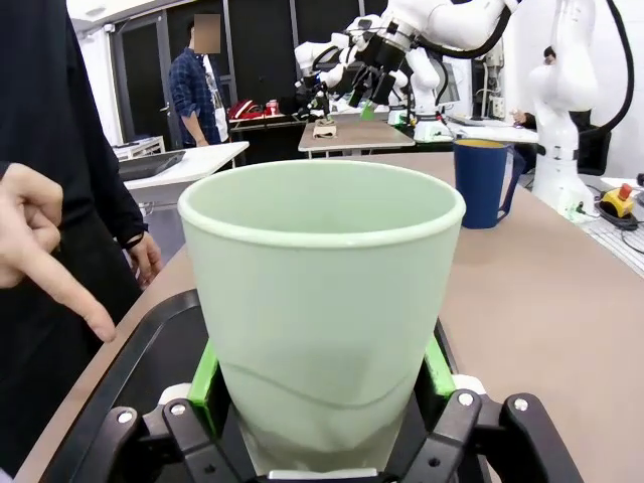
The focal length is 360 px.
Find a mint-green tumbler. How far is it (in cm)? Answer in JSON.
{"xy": [320, 257], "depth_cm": 7.0}
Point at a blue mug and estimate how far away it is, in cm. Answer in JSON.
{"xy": [479, 160], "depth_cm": 42.5}
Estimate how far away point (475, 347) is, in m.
0.26
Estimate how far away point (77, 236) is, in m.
0.38
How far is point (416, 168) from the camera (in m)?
0.80
